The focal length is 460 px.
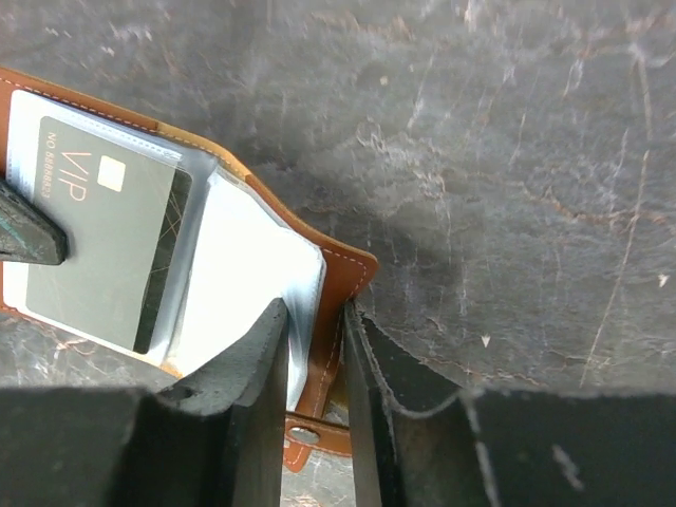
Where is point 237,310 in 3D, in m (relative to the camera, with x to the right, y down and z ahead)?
(-0.039, 0.022, 0.173)

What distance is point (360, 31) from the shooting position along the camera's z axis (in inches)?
7.59

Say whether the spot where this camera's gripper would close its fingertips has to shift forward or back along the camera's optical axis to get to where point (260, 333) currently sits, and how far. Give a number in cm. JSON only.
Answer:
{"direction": "back", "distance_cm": 4.1}

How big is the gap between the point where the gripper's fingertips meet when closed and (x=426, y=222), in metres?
0.057

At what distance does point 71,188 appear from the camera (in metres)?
0.158

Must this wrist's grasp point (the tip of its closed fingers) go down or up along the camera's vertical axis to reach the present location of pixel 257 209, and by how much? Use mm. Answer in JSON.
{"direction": "up", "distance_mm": 32}

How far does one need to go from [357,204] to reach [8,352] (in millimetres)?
265

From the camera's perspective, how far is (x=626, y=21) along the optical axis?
152 mm

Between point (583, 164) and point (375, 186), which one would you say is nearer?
point (583, 164)

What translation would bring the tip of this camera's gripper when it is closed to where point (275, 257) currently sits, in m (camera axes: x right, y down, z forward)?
(-0.014, -0.016, 0.001)

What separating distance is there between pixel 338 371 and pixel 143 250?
8.5cm

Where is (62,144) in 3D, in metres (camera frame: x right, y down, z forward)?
(-0.094, -0.037, 0.151)

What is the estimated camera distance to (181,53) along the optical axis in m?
0.237

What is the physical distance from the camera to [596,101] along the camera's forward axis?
15.4cm

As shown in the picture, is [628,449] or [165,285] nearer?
[628,449]

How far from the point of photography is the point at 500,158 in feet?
0.547

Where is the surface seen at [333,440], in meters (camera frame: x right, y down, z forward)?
(-0.002, 0.061, 0.149)

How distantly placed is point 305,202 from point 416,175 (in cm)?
5.0

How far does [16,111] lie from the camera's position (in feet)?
0.485

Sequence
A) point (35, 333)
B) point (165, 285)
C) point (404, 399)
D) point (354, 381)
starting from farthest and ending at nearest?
1. point (35, 333)
2. point (165, 285)
3. point (354, 381)
4. point (404, 399)

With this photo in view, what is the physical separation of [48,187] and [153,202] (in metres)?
0.039

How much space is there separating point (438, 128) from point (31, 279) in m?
0.171

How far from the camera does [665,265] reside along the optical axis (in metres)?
0.144

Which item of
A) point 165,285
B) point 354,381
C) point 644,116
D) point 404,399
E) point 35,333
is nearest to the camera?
point 404,399

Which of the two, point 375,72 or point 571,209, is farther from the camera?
point 375,72

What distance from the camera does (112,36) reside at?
0.859ft

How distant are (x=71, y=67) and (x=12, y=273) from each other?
0.164 meters
